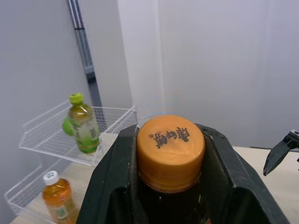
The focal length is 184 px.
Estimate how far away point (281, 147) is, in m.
0.292
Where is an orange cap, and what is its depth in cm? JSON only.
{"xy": [170, 152], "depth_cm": 7.3}
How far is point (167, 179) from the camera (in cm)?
7.3
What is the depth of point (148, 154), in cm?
7.2
